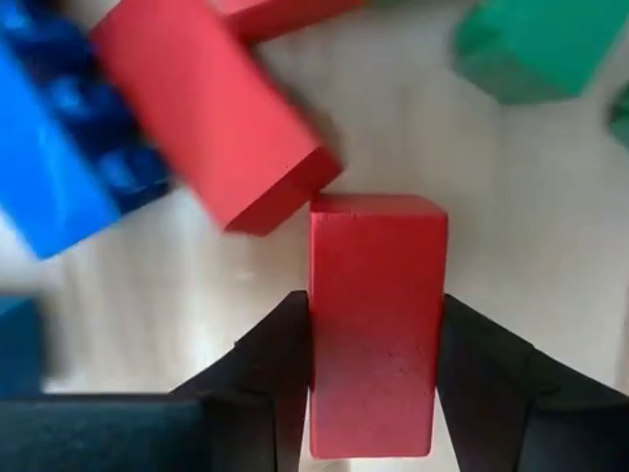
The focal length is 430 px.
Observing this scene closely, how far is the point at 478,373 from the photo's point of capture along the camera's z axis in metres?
0.072

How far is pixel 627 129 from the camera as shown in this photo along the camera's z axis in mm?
104

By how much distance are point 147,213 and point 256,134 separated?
0.142 feet

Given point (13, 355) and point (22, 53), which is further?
point (13, 355)

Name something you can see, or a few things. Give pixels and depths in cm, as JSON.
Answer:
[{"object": "red block", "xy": [378, 321], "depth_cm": 8.9}]

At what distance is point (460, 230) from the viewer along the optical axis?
118mm

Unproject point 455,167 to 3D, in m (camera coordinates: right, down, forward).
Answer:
(0.038, -0.019, 0.114)

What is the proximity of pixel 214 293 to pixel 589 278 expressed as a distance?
11.0cm

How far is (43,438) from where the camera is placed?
36 millimetres

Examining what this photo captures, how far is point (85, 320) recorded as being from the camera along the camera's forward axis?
124 mm

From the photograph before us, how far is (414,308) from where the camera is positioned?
8.8cm

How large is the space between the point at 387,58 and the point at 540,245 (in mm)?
68

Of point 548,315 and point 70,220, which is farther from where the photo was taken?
point 548,315

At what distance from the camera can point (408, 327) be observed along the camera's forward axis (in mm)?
89

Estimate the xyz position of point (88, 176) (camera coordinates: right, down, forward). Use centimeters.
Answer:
(-4.4, -1.2, 8.4)

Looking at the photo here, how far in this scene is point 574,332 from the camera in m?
0.126

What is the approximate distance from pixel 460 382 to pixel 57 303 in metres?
0.110
